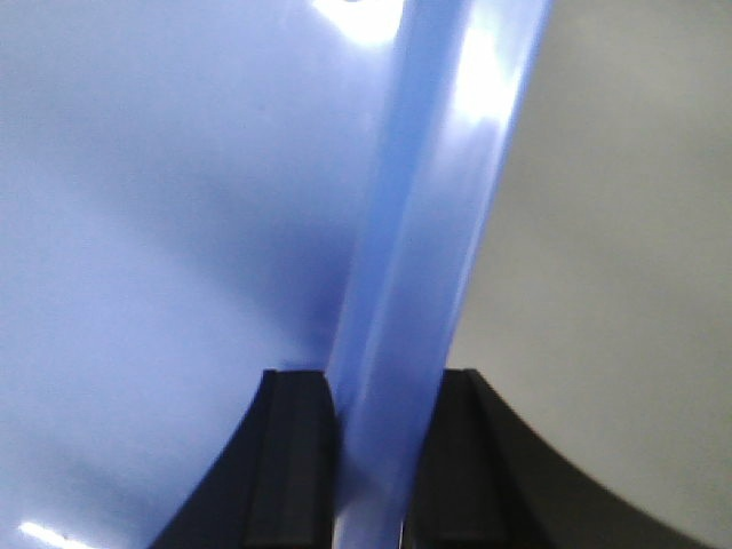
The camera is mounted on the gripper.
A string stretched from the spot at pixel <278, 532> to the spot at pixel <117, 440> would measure 12.9 cm.
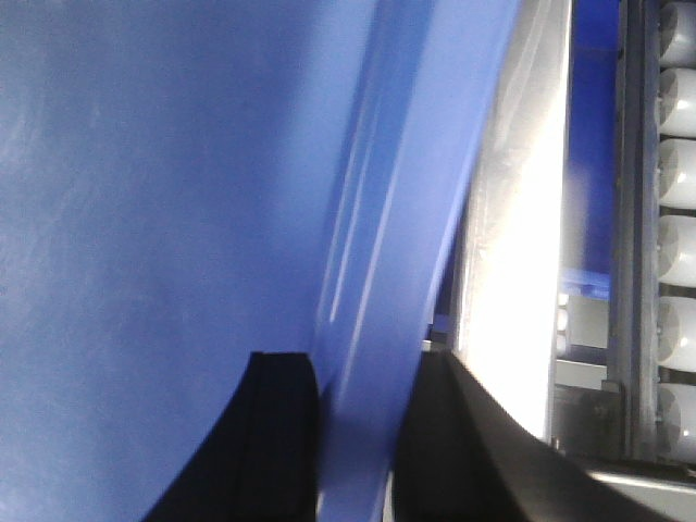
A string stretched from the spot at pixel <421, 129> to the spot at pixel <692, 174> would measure 20.1 cm.
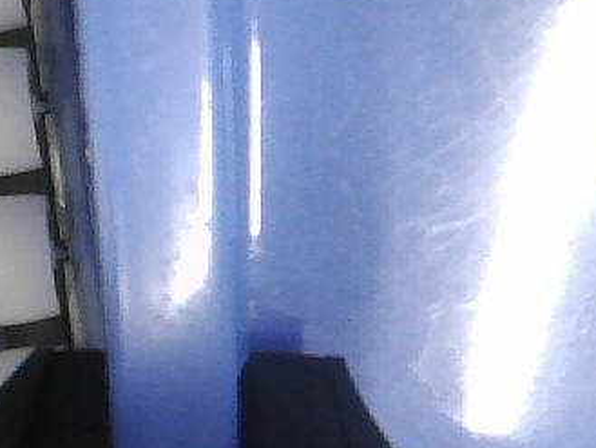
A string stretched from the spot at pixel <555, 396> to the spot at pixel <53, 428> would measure 9.2 cm.
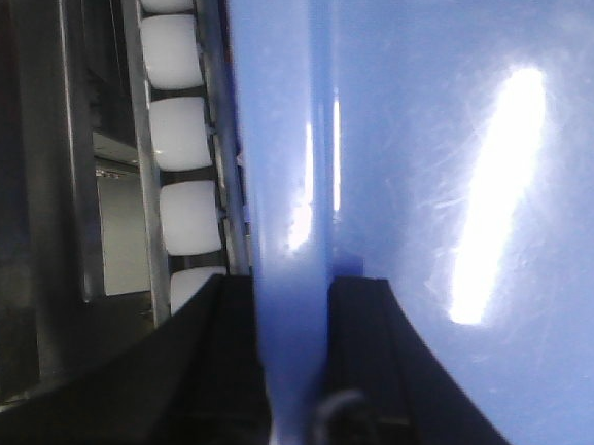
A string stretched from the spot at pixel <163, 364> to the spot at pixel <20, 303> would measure 16.2 cm.
